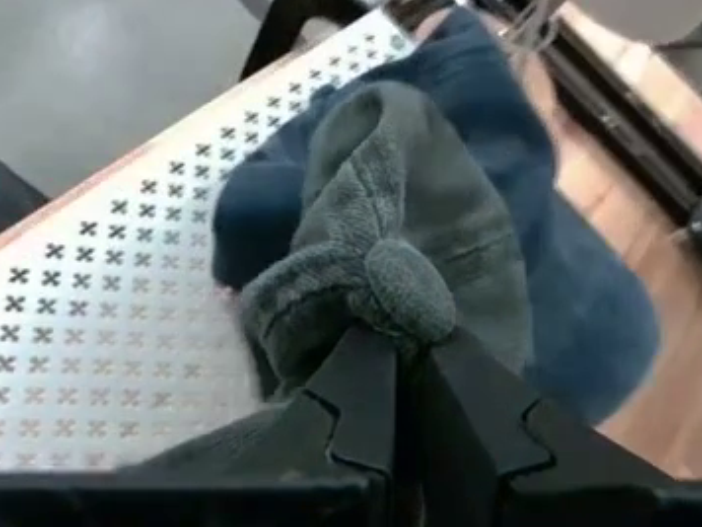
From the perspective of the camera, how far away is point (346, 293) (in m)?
0.10

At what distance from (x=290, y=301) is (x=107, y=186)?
0.599 feet

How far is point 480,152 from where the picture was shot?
11.94 inches

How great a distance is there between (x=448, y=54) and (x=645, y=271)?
369 millimetres

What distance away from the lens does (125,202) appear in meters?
0.27

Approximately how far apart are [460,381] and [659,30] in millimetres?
415

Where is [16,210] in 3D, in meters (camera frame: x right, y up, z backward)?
(-0.387, 0.062, -0.730)

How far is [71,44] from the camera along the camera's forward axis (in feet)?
4.60

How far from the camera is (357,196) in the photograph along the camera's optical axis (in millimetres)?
119

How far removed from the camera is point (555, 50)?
65.1cm

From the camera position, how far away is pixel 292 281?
11.1cm

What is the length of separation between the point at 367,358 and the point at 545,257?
0.23 m

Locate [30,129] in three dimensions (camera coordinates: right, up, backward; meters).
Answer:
(-0.655, 0.275, -1.282)

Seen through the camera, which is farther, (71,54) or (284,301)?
(71,54)

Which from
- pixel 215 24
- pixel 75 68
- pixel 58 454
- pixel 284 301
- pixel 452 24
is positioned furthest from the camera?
pixel 215 24

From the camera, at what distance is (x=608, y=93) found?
0.66 metres

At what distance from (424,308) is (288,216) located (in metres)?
0.14

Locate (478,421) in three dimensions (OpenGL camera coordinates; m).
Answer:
(0.014, -0.017, -0.070)

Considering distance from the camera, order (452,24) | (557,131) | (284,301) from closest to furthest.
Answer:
1. (284,301)
2. (452,24)
3. (557,131)

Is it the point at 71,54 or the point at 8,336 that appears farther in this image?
the point at 71,54

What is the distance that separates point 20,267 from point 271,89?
14.7 cm

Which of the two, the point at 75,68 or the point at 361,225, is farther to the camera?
the point at 75,68

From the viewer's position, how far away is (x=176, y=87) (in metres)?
1.47
